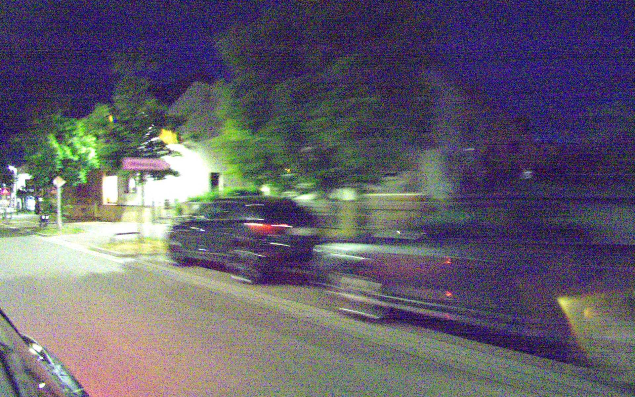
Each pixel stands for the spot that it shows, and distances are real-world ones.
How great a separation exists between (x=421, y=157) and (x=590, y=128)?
696cm

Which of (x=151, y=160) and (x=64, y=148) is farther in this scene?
(x=64, y=148)

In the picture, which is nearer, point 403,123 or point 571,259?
point 571,259

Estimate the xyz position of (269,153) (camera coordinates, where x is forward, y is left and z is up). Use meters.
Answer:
(9.79, 1.30, 1.27)

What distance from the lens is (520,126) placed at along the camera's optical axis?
34880 millimetres

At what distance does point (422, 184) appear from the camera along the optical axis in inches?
540

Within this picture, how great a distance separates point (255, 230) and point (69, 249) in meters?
8.96

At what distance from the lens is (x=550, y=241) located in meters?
2.83

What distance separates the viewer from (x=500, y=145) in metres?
36.1

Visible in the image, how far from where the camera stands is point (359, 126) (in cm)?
820

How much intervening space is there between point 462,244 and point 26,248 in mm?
13971

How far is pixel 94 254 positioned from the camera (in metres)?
9.70

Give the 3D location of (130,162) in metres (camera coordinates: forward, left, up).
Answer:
(9.69, 5.34, 0.99)

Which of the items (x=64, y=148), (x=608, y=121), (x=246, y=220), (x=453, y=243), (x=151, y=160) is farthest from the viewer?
(x=64, y=148)

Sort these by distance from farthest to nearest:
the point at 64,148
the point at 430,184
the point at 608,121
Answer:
the point at 64,148 > the point at 430,184 > the point at 608,121

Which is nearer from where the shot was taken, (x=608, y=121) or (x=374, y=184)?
(x=608, y=121)

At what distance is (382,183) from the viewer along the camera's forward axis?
11.4m

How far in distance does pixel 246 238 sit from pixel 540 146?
124 ft

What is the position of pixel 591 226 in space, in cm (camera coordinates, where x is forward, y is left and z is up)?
(260, -220, -22)

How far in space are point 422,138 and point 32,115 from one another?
1894cm

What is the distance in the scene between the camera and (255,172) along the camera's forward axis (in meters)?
11.5

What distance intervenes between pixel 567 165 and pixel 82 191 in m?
40.2

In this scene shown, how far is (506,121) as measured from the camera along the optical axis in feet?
117
